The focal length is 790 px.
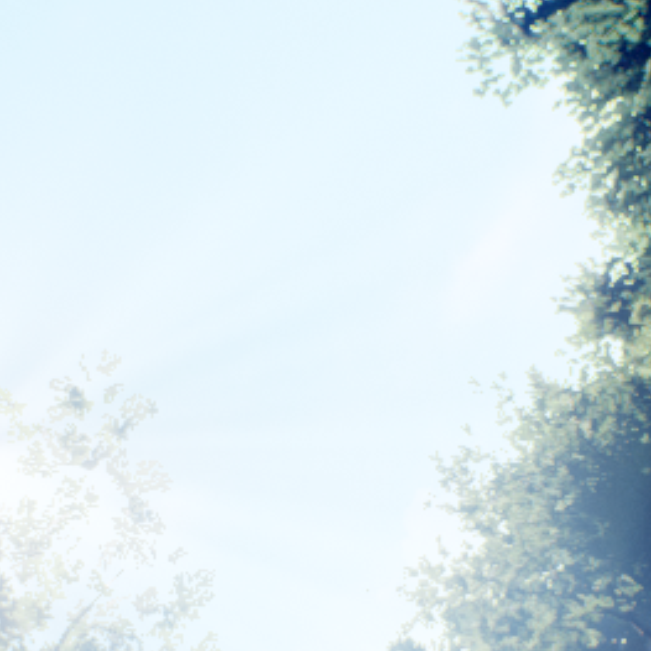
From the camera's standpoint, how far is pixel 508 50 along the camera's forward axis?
45106 mm

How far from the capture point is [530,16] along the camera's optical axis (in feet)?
148

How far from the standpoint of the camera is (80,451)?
68.0ft

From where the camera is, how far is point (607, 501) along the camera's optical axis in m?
42.8

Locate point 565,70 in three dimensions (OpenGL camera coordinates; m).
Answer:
(11.75, 12.10, -45.01)

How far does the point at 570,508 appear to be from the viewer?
45.2 m

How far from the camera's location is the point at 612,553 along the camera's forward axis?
139 ft

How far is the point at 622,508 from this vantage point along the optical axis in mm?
42934

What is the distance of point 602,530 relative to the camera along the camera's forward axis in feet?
142

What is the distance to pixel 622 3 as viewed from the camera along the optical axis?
127 ft
